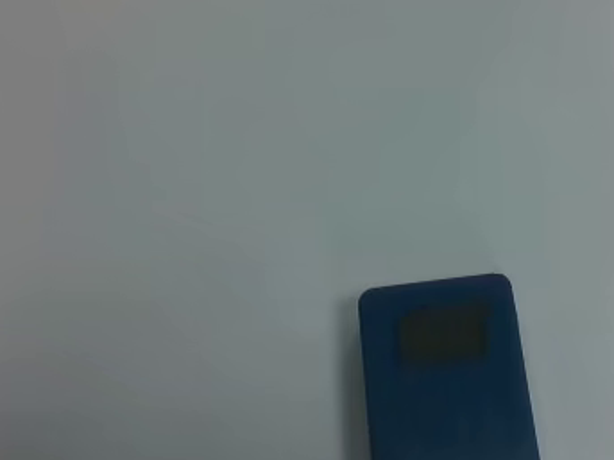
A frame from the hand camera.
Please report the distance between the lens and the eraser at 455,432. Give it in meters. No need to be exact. 0.35 meters
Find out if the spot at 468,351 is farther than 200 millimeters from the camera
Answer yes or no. yes
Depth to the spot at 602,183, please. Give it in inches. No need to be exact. 16 inches
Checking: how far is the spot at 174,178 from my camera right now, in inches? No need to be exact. 18 inches
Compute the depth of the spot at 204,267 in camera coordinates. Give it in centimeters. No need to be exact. 43 centimeters
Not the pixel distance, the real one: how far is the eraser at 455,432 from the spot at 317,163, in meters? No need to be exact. 0.13 meters
